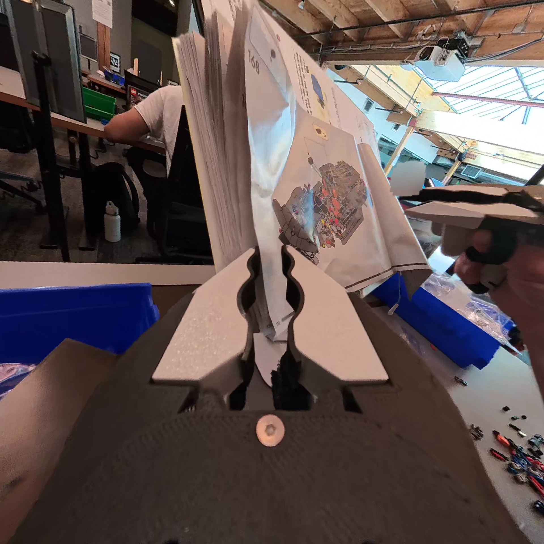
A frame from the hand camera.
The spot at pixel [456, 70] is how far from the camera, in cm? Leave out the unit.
346.3

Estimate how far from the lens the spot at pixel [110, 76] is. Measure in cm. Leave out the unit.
340.3

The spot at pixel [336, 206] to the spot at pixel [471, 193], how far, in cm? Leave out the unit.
15.0

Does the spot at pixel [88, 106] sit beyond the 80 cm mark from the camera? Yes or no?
Yes.

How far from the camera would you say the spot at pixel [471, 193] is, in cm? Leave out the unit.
24.5

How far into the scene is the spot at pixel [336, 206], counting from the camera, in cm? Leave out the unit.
23.1

